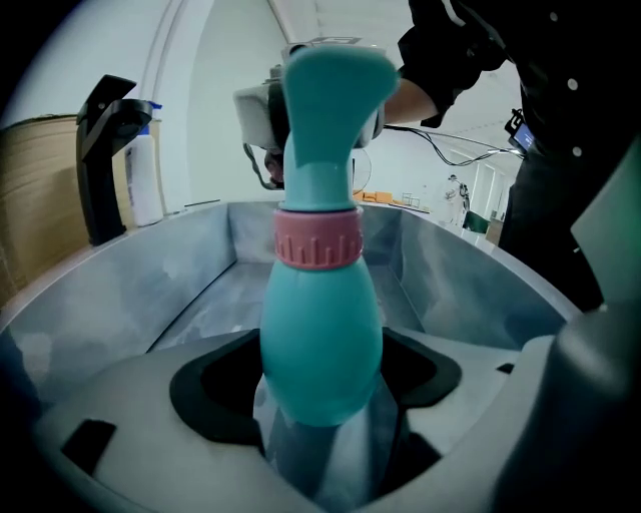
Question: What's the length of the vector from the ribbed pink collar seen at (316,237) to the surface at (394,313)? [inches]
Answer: The distance is about 8.0 inches.

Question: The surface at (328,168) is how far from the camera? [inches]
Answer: Maybe 1.9 inches.

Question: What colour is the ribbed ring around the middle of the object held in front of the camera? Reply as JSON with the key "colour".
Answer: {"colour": "pink"}

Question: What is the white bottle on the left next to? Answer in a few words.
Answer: A black upright handle-like object

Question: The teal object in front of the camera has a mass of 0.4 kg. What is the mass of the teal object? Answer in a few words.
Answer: 0.4 kg

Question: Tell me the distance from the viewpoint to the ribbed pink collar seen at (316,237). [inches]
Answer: Roughly 2.0 inches.

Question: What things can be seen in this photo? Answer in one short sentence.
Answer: A teal object with a ribbed ring, a grey metal container, a white bottle, a cardboard box and a person in dark clothes are in view.

